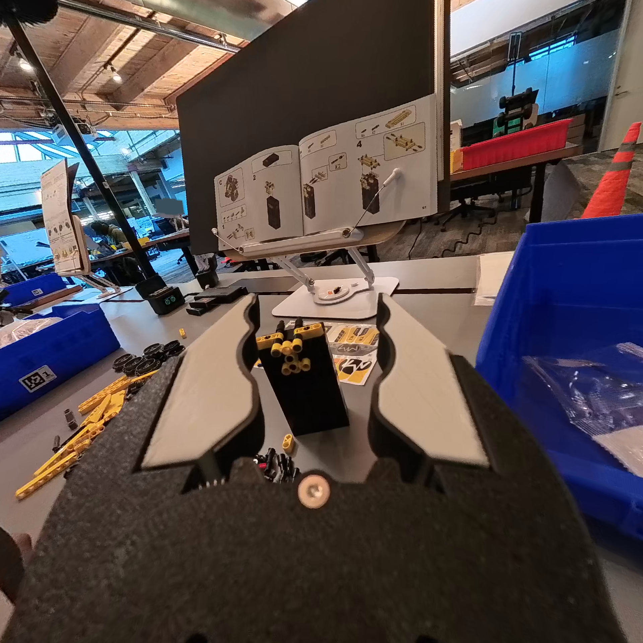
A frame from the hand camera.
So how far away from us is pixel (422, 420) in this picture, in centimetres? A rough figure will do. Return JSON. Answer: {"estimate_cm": 7}
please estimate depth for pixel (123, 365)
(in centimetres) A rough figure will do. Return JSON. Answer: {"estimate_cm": 48}
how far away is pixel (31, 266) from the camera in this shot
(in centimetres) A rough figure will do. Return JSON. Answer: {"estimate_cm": 484}
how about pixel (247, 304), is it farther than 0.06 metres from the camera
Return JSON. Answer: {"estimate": true}
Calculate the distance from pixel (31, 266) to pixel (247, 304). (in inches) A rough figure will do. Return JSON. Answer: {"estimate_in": 279}
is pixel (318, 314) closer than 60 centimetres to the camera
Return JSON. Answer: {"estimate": true}
